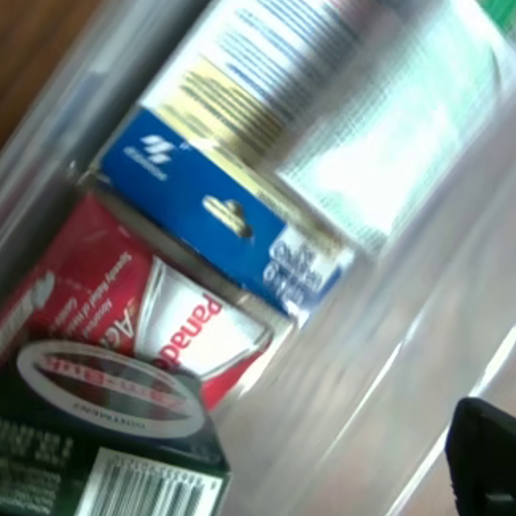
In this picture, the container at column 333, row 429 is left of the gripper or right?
right
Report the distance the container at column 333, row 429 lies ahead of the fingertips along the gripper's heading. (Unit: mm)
about 105 millimetres
